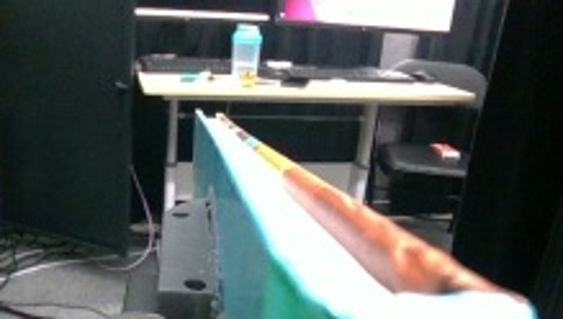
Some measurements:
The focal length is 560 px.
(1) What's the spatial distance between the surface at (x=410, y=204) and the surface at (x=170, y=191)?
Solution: 1.17 m
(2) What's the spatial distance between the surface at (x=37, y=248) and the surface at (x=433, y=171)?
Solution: 1.55 m
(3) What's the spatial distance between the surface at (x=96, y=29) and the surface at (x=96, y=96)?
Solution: 0.20 m
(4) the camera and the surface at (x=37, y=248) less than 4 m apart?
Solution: Yep
